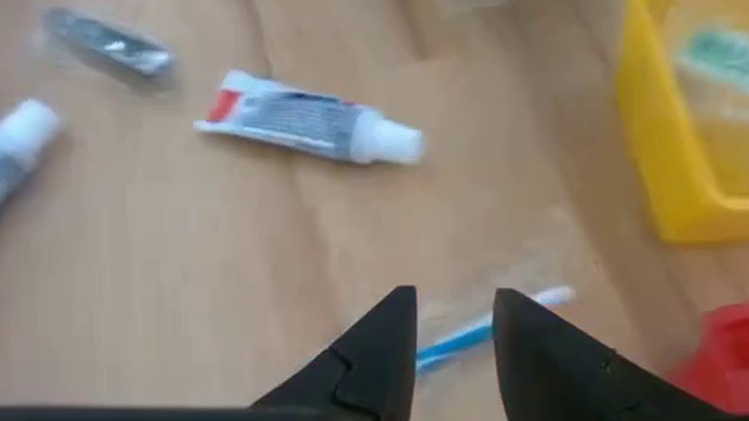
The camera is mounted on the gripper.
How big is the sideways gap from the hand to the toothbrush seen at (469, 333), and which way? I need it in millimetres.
right: 9 mm
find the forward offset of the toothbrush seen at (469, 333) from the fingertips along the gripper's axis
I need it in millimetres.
about 67 mm
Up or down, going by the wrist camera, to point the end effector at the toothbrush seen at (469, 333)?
down
